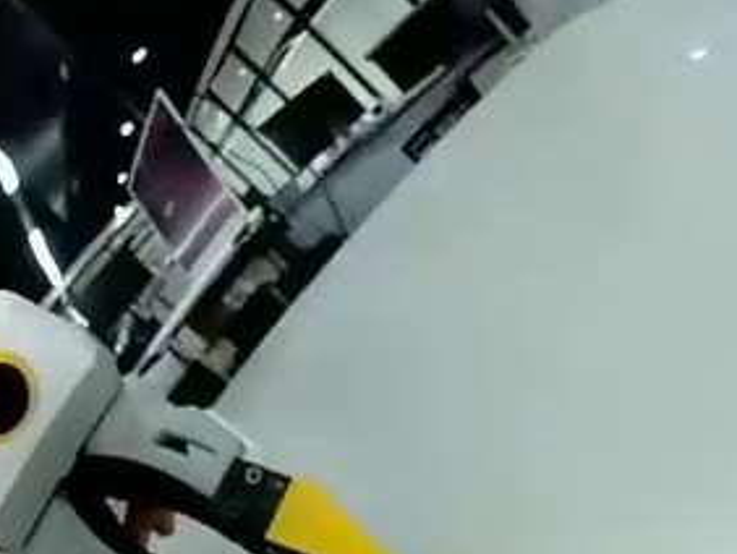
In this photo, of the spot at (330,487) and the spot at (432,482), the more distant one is the spot at (330,487).
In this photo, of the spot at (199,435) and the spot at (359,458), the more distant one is the spot at (359,458).
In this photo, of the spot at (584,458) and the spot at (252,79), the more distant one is the spot at (252,79).
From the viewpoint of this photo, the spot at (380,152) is 2.21 m away.
